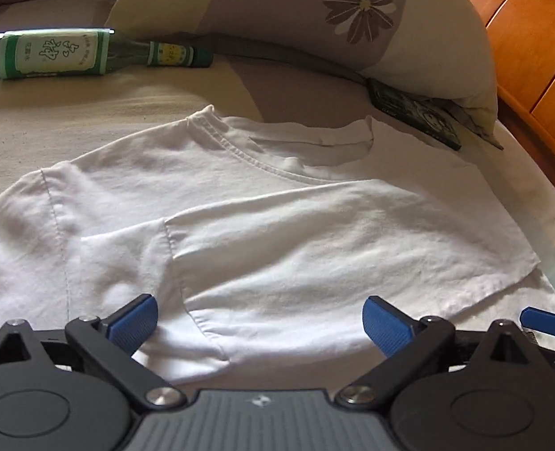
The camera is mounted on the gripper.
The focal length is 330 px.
Q: how much deeper in the frame is the surface at [354, 206] than the surface at [74, 405]
A rough figure will do.
A: 196 millimeters
Q: The surface at [120, 255] is how far from the camera? A rough figure will do.
A: 163 millimeters
Q: What's the range from the camera to the surface at [380, 213]? A rough figure will do.
A: 253 millimeters
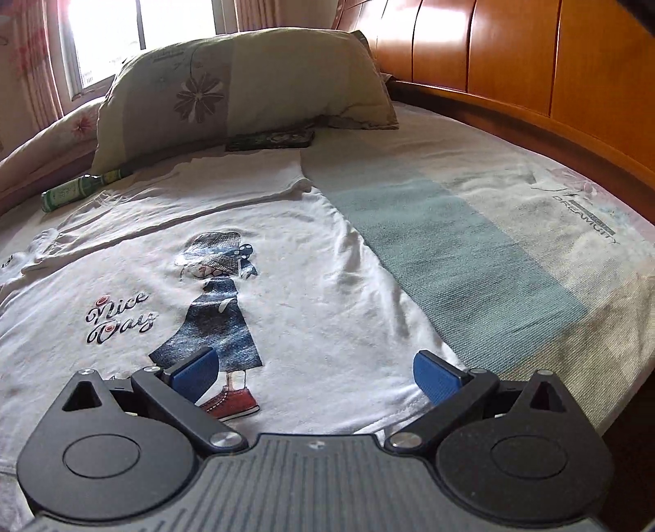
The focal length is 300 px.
Q: how much deeper in the frame is the surface at [84, 268] than the surface at [365, 381]
A rough figure will do.
A: 111 millimeters
Q: The surface at [188, 217] is how far from the camera? A rough figure will do.
A: 310 millimeters
Q: What's the range from the camera to the surface at [135, 397]? A rough figure will do.
A: 78 millimeters
